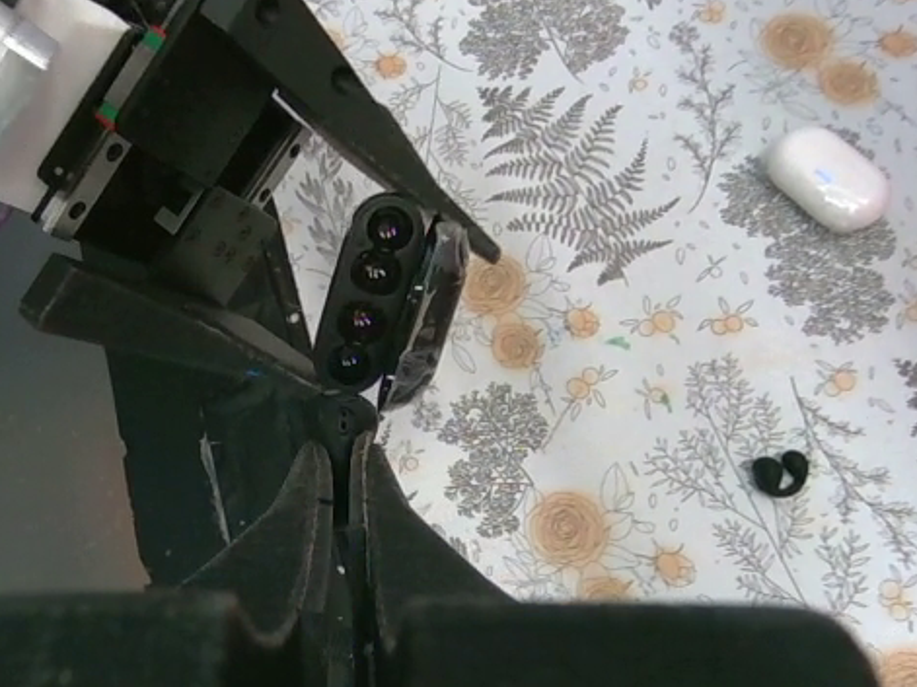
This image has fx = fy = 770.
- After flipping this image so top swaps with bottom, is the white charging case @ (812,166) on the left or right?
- right
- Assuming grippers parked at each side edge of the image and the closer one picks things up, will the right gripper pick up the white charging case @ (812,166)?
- yes
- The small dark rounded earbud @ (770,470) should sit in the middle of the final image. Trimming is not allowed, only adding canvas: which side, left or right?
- right
